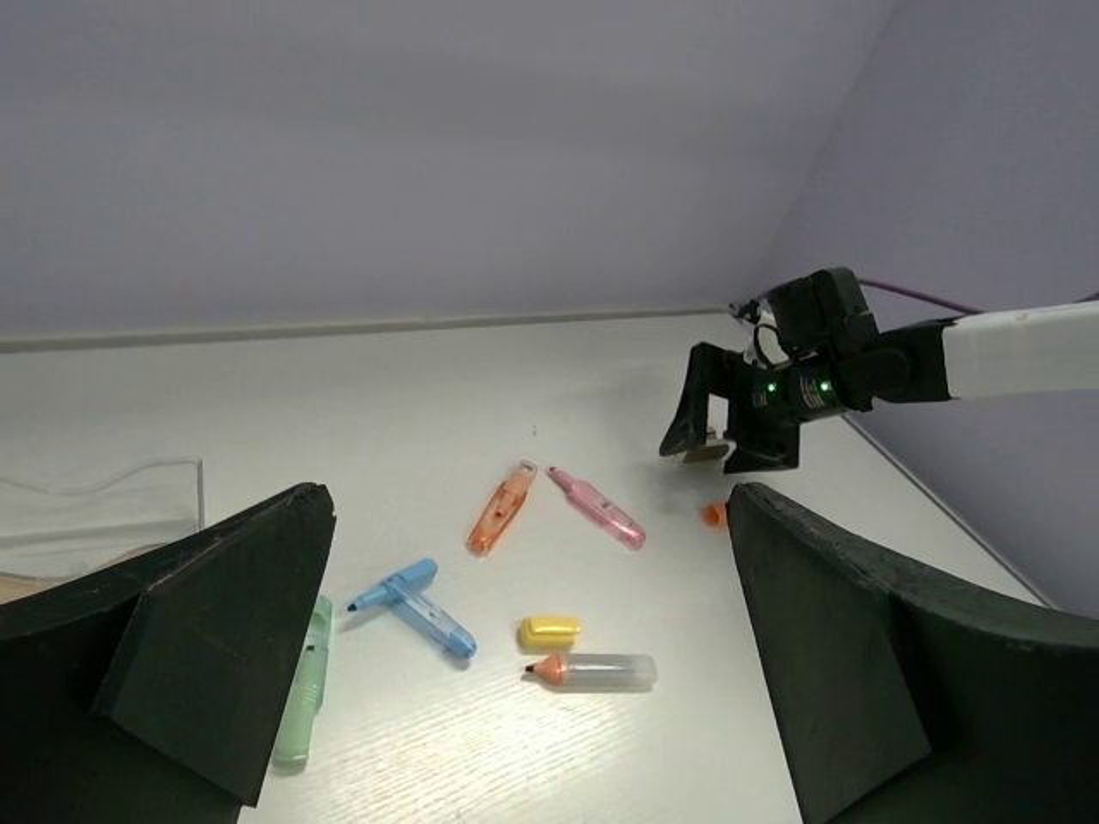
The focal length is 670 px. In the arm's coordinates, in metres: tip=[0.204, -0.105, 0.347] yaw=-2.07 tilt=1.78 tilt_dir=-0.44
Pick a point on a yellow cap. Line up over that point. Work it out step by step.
Yellow cap: at (540, 630)
Going straight down, the gripper lands: below the image
Gap right in the image ≈ 0.082 m
Gap up in the image ≈ 0.194 m
Image right, in the arm's axes = (cos(yaw), sin(yaw)) = (cos(-2.07), sin(-2.07)) = (-0.479, -0.878)
Image up, in the arm's axes = (-sin(yaw), cos(yaw)) = (0.878, -0.479)
Move = gap right · image right + gap up · image up = 0.082 · (-0.479, -0.878) + 0.194 · (0.878, -0.479) = (0.131, -0.165) m
Target = tip + move = (0.204, -0.105) + (0.131, -0.165) = (0.335, -0.270) m
Distance to move = √(0.131² + (-0.165)²) = 0.211 m
Lined up before moving (within 0.02 m)? 0.211 ≥ 0.02, so no
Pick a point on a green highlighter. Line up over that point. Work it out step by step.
Green highlighter: at (306, 690)
Going straight down, the gripper lands: below the image
Gap right in the image ≈ -0.073 m
Gap up in the image ≈ 0.129 m
Image right, in the arm's axes = (cos(yaw), sin(yaw)) = (cos(-2.07), sin(-2.07)) = (-0.479, -0.878)
Image up, in the arm's axes = (-sin(yaw), cos(yaw)) = (0.878, -0.479)
Move = gap right · image right + gap up · image up = -0.073 · (-0.479, -0.878) + 0.129 · (0.878, -0.479) = (0.148, 0.002) m
Target = tip + move = (0.204, -0.105) + (0.148, 0.002) = (0.352, -0.103) m
Distance to move = √(0.148² + 0.002²) = 0.148 m
Lined up before moving (within 0.02 m)? 0.148 ≥ 0.02, so no
